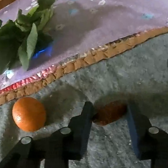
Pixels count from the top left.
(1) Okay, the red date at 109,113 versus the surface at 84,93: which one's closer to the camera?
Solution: The red date at 109,113.
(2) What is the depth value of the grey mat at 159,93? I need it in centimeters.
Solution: 12.3 centimetres.
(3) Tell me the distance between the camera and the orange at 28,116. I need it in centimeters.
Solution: 11.4 centimetres.
